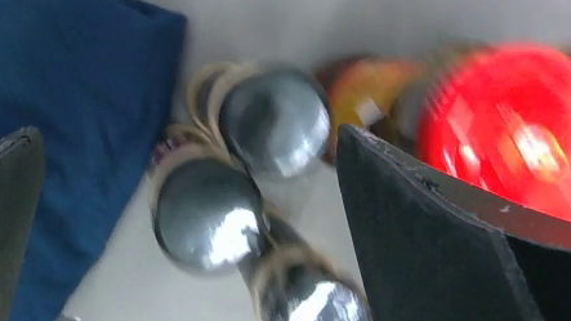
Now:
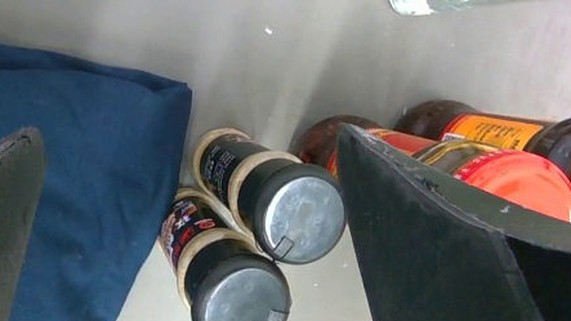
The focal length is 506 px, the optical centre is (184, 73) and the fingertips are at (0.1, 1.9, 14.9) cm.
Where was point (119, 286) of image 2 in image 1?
[104, 218]
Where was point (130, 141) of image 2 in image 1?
[119, 64]
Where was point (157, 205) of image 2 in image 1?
[146, 135]
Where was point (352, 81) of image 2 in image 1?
[366, 21]
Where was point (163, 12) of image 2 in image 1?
out of view
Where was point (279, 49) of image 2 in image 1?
out of view
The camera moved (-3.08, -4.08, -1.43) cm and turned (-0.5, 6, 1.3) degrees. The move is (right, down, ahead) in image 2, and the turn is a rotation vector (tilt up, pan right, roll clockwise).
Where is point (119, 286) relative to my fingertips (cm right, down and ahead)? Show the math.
Same point in image 1: (104, 218)
Lens distortion: small
Corrected for the turn = (104, 218) rotated by (0.5, -6, -1.3) degrees = (52, 219)
Parallax in x = 52 − 119 = -67 px
Pixels from centre = 52 − 184 = -132 px
Depth = (focal length × move right − pixels from centre × move ahead) / parallax = (506 × (-3.08) − (-132) × (-1.43)) / (-67) = (-1558.48 − 188.76) / (-67) = -1747.24 / (-67) = 26.1 cm
Right of the camera = (x − centre x) × depth / focal length = (119 − 184) × 26.1 / 506 = -3.4 cm
Down from the camera = (y − centre y) × depth / focal length = (286 − 73) × 26.1 / 506 = 11.0 cm
Offset = (right, down, depth) − fingertips = (-3.4, 11.0, 26.1) − (0.1, 1.9, 14.9) = (-3.5, 9.1, 11.2) cm
Would the fingertips close on that exact spot? no
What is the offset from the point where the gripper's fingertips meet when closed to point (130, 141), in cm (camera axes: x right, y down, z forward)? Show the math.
Same point in image 1: (119, 64)
Lens distortion: small
Corrected for the turn = (119, 64) rotated by (0.5, -6, -1.3) degrees = (64, 61)
Parallax in y = 61 − 141 = -80 px
Pixels from centre = 61 − 73 = -12 px
Depth = (focal length × move down − pixels from centre × move ahead) / parallax = (506 × (-4.08) − (-12) × (-1.43)) / (-80) = (-2064.48 − 17.16) / (-80) = -2081.64 / (-80) = 26.0 cm
Right of the camera = (x − centre x) × depth / focal length = (130 − 184) × 26.0 / 506 = -2.8 cm
Down from the camera = (y − centre y) × depth / focal length = (141 − 73) × 26.0 / 506 = 3.5 cm
Offset = (right, down, depth) − fingertips = (-2.8, 3.5, 26.0) − (0.1, 1.9, 14.9) = (-2.9, 1.6, 11.1) cm
Would the fingertips close on that exact spot? no
